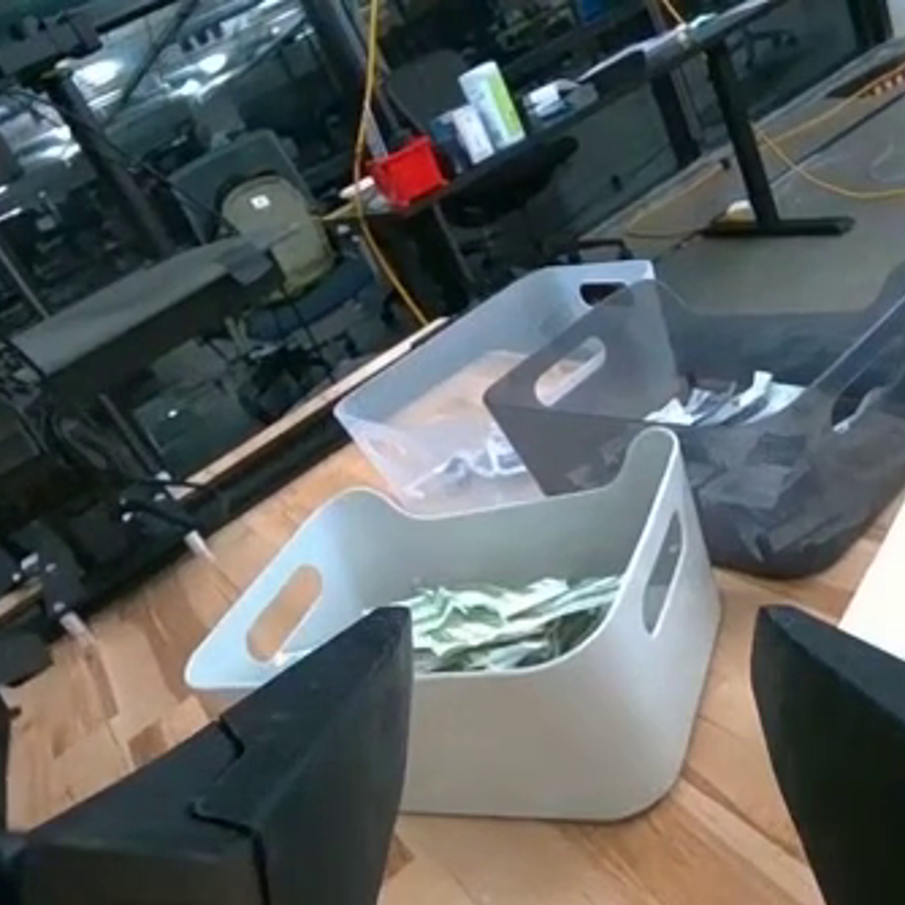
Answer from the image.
1. Using the camera on the wrist, should the hand be nudged up or down to point right at the white bin at pixel (554, 743)?
[A] down
[B] up
A
2. Please report the left/right offset of the dark bin at pixel (800, 472) from the gripper.
[A] 112 mm to the right
[B] 112 mm to the left
A
3. Depth to the dark bin at pixel (800, 472), please.
[A] 374 mm
[B] 240 mm
A
